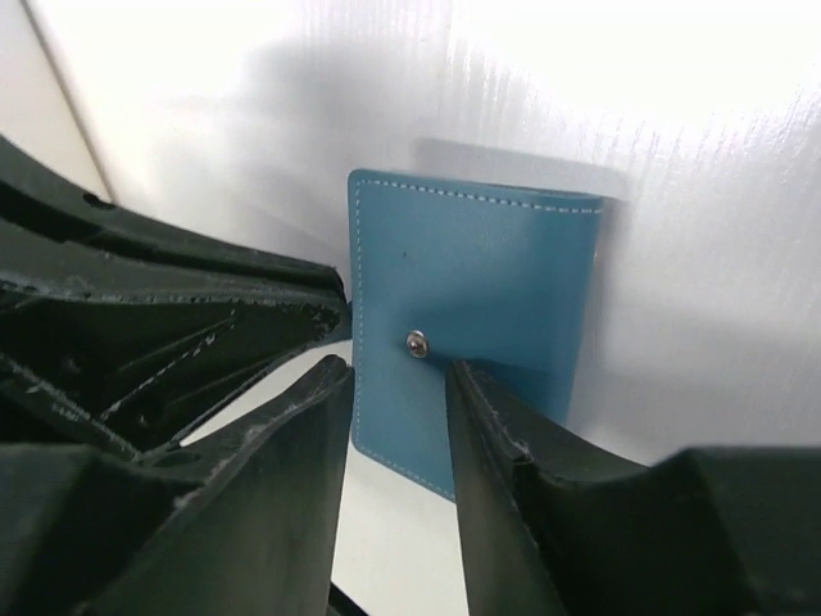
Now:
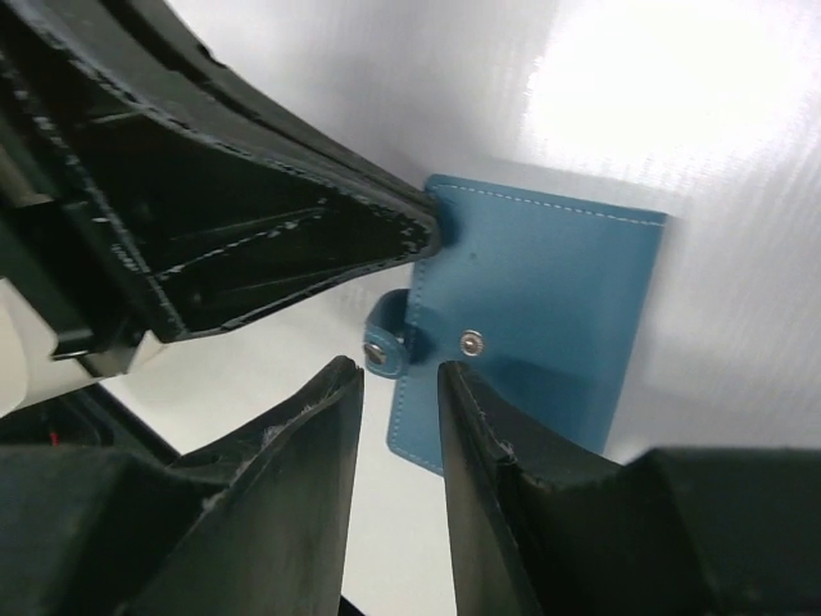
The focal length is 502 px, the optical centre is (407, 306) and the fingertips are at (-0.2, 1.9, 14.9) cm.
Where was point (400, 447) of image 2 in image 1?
[364, 446]
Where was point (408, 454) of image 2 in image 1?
[372, 453]
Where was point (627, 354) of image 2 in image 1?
[578, 343]
